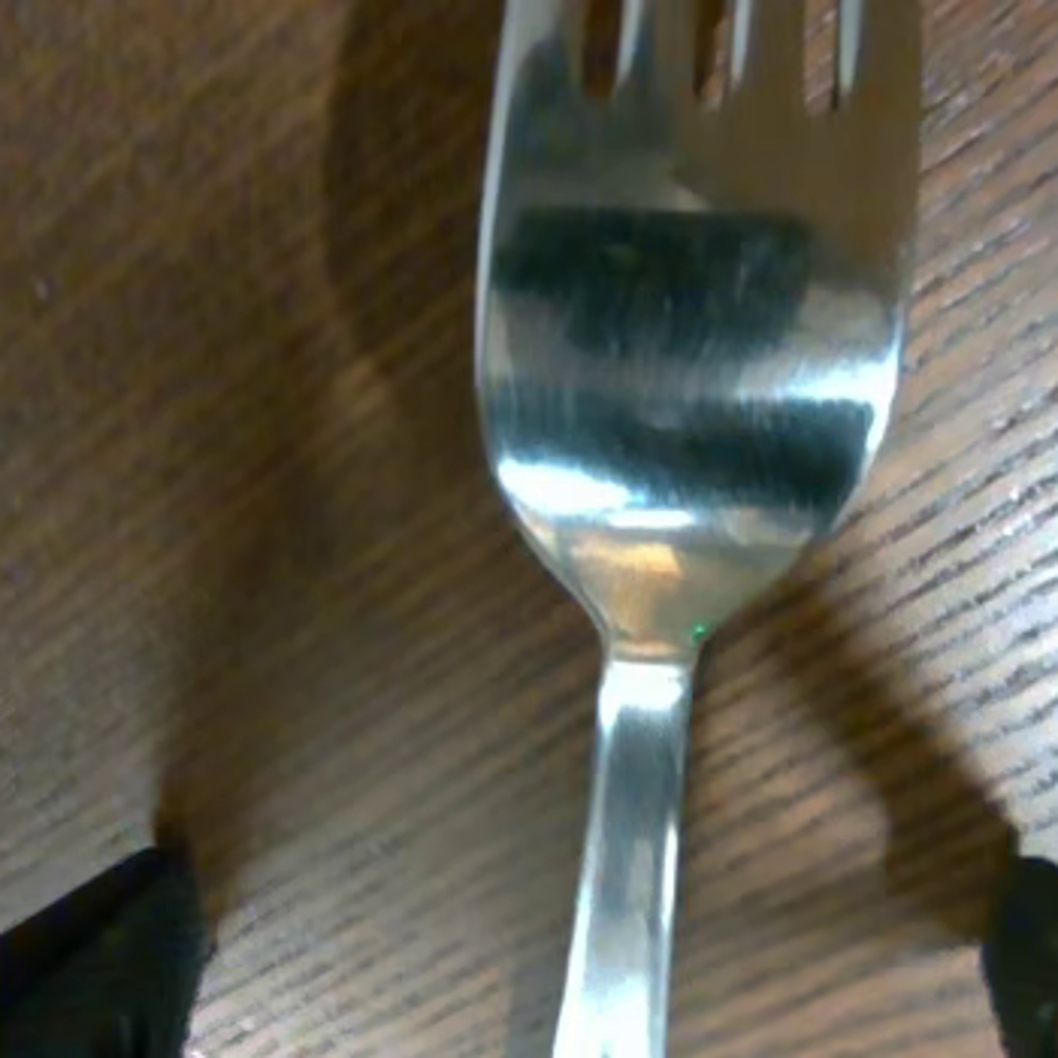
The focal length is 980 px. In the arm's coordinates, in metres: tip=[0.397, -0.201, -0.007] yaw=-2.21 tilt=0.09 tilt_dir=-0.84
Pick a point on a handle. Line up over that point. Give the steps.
Handle: at (612, 1023)
Going straight down, the gripper lands at: (584, 900)
Error right in the image: about 0.003 m
Error up in the image: about -0.012 m
Image right, in the arm's axes = (cos(yaw), sin(yaw)) = (cos(-2.21), sin(-2.21)) = (-0.597, -0.803)
Image up, in the arm's axes = (-sin(yaw), cos(yaw)) = (0.803, -0.597)
Move = error right * image right + error up * image up = 0.003 * (-0.597, -0.803) + (-0.012) * (0.803, -0.597) = (-0.011, 0.005) m
Goal = tip + move = (0.397, -0.201) + (-0.011, 0.005) = (0.386, -0.196) m
Length of the move = sqrt((-0.011)^2 + 0.005^2) = 0.012 m
Lined up before moving (within 0.02 m)? 0.012 < 0.02, so yes
